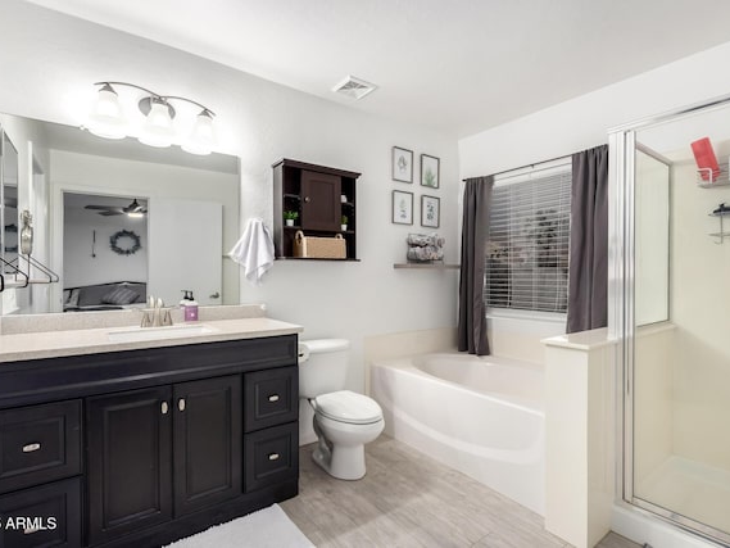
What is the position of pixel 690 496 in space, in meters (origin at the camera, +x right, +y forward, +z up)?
(1.62, 1.88, -1.10)

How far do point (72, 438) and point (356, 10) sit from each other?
2.29 metres

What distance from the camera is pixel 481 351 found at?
11.0ft

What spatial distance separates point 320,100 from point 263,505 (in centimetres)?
266

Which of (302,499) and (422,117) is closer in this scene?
(302,499)

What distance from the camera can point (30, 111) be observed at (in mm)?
1975

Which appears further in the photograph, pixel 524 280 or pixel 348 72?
pixel 524 280

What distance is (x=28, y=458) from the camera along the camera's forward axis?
58.0 inches

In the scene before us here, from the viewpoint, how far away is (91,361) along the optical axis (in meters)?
1.60

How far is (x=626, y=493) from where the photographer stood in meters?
1.86

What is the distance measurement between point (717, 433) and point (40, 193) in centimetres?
381

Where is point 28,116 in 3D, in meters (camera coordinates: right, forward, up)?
(-1.67, 1.97, 0.78)

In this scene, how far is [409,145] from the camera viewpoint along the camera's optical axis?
3.41m

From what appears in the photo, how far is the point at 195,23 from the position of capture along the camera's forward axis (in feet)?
6.88

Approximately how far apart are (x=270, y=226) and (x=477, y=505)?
2105mm

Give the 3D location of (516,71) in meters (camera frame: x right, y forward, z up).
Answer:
(0.98, 2.47, 1.31)

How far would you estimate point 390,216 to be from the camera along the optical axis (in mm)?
3302

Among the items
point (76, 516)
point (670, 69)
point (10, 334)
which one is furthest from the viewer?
point (670, 69)

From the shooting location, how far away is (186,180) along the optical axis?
2402mm

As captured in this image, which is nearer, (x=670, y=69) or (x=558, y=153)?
(x=670, y=69)

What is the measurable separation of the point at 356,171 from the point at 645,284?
6.93ft

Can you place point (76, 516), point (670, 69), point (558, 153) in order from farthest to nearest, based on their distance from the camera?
point (558, 153) → point (670, 69) → point (76, 516)

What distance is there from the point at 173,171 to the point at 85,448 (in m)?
1.53
